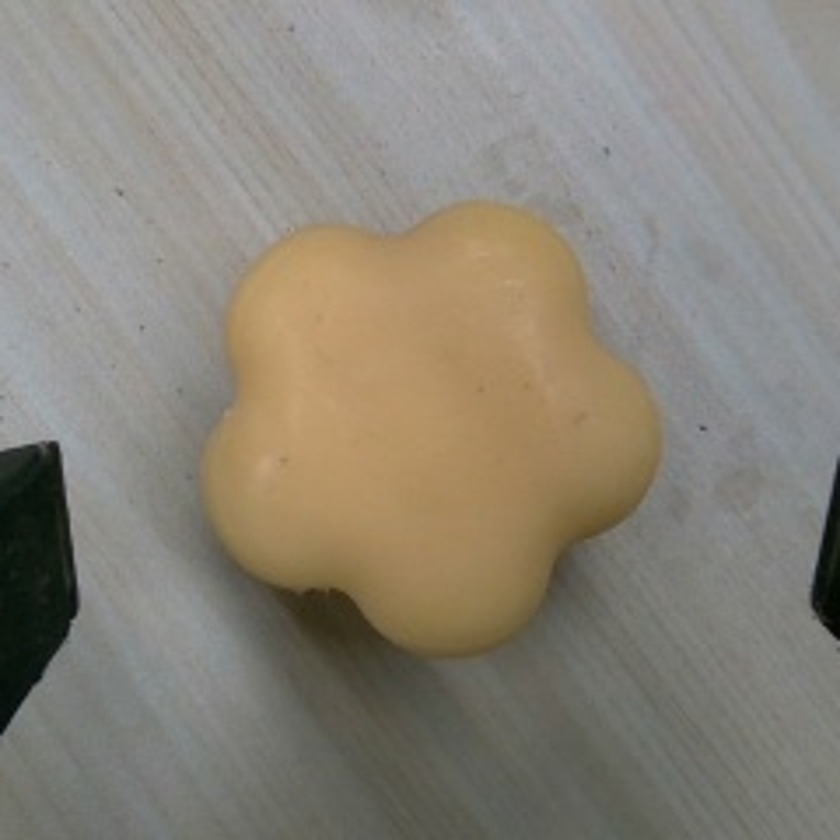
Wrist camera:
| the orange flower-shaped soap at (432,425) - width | 6 cm |
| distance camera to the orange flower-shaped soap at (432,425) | 10 cm |
